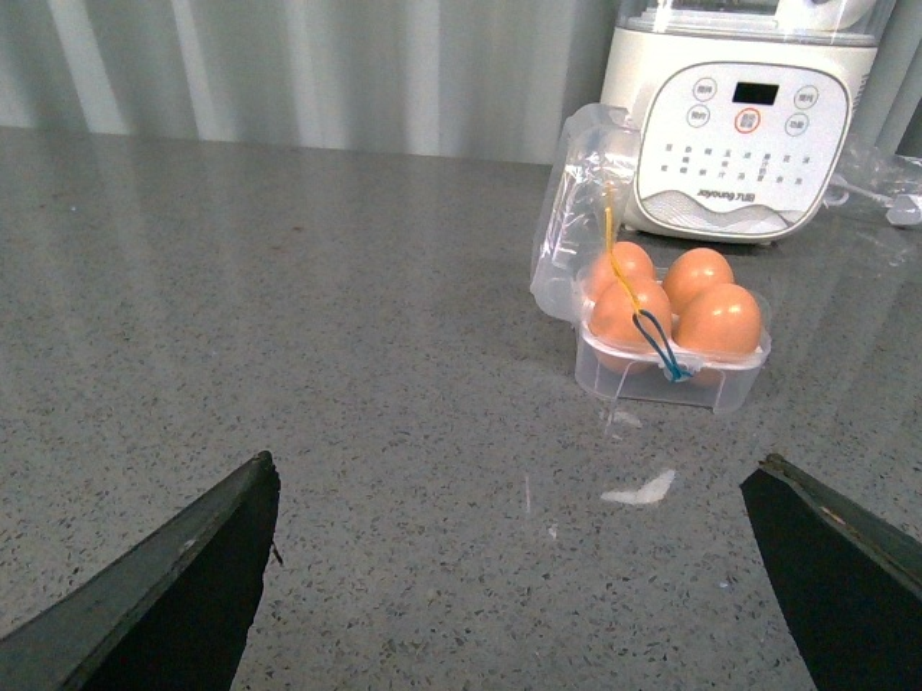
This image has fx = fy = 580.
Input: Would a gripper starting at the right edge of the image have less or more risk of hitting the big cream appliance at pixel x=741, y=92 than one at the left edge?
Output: more
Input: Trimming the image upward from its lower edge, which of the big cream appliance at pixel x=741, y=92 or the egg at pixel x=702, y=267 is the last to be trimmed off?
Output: the big cream appliance
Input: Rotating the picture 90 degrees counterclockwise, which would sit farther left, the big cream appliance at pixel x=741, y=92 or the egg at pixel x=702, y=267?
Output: the big cream appliance
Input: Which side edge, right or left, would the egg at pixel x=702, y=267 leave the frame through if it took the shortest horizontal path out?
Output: right
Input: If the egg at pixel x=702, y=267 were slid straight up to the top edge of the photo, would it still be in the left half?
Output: no
